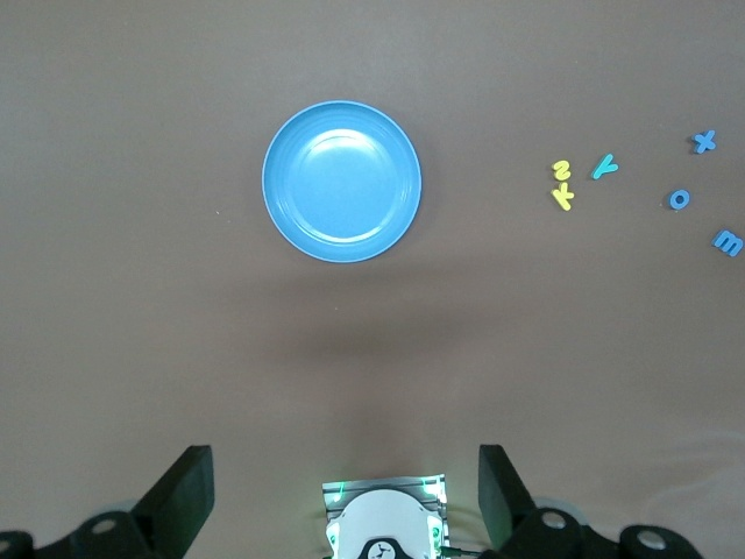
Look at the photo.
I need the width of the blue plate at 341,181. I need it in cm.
roughly 20.0 cm
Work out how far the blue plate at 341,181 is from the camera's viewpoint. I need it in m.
It's roughly 0.578 m from the lens.
